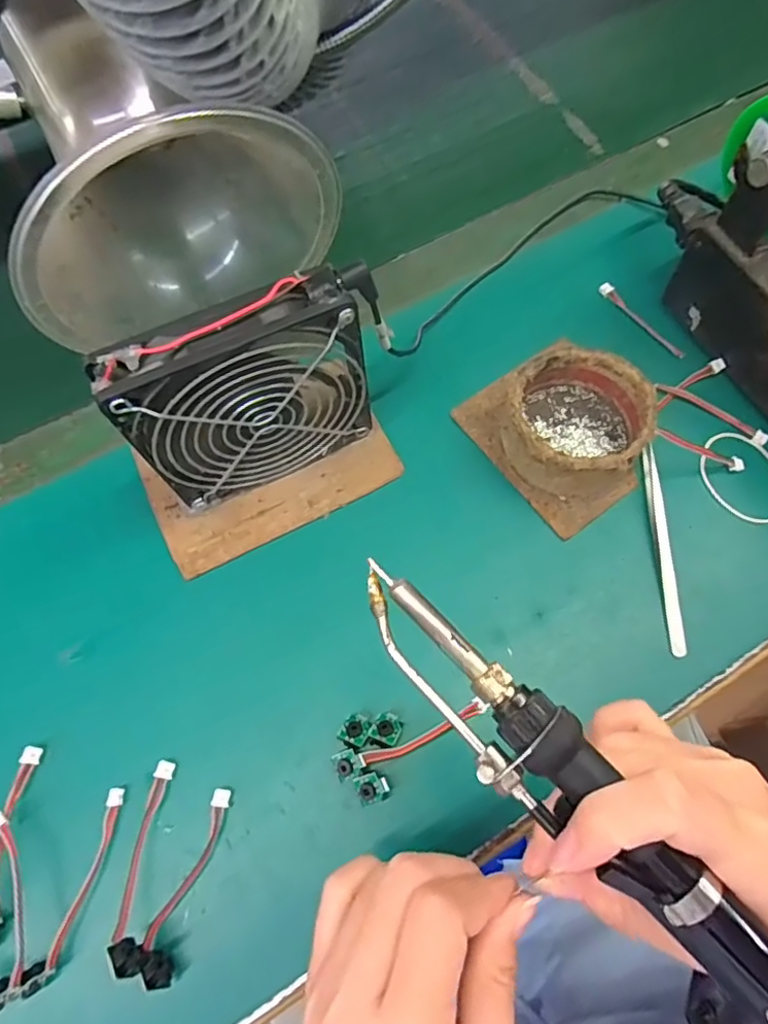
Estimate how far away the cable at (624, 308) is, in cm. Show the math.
Endpoints: (600, 284), (679, 358)
Physical span ~ 7.5 cm
Span in pixels = sqrt((679 - 600)**2 + (358 - 284)**2) = 108 px
Focal length ~ 590 px
Distance from the camera = focal length * physical span / span in pixels = 590 * 7.5 / 108 = 41.0 cm
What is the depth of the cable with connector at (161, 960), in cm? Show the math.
Endpoints: (215, 790), (148, 990)
Physical span ~ 9.9 cm
Span in pixels = sqrt((215 - 148)**2 + (990 - 790)**2) = 211 px
Distance from the camera = focal length * physical span / span in pixels = 590 * 9.9 / 211 = 27.7 cm
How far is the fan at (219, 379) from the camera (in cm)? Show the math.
Endpoints: (95, 403), (378, 296)
Physical span ~ 16.0 cm
Span in pixels = sqrt((378 - 95)**2 + (403 - 296)**2) = 303 px
Distance from the camera = focal length * physical span / span in pixels = 590 * 16.0 / 303 = 31.2 cm
